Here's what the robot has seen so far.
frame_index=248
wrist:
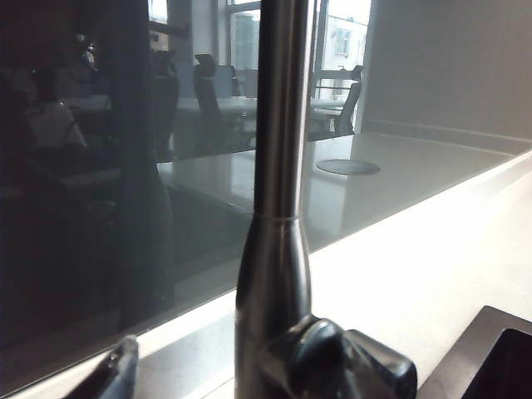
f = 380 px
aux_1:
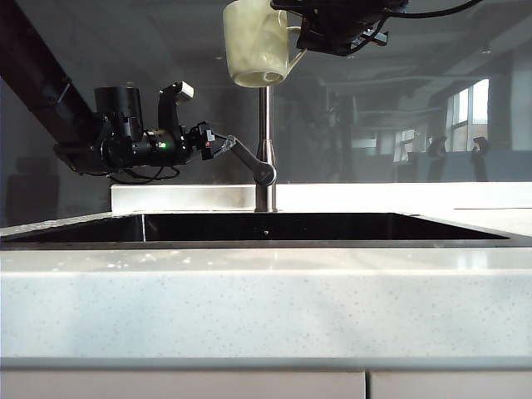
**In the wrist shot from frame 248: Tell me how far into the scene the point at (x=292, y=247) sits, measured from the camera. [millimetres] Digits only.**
186

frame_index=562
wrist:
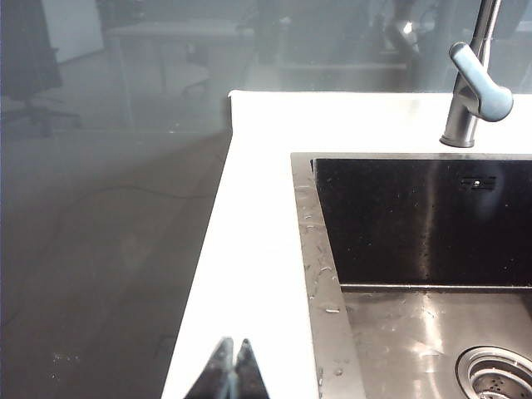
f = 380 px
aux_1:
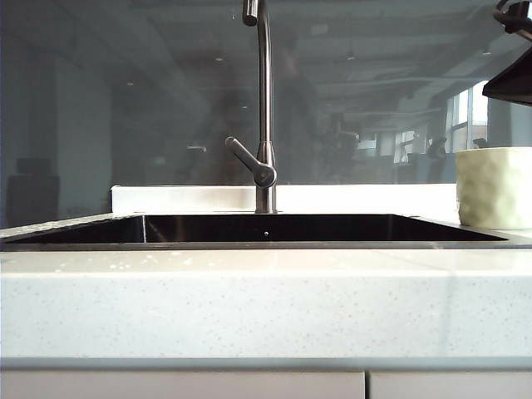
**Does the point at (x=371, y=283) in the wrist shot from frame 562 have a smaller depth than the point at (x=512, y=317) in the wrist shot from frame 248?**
no

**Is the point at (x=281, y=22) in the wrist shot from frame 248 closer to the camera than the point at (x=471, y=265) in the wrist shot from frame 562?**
yes

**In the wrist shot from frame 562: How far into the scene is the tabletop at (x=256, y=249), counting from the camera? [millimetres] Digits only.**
308

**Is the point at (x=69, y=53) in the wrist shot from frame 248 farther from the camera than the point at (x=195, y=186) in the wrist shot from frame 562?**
no

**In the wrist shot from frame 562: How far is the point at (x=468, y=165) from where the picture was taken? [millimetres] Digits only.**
488

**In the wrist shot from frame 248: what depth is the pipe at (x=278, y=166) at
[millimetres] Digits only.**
173

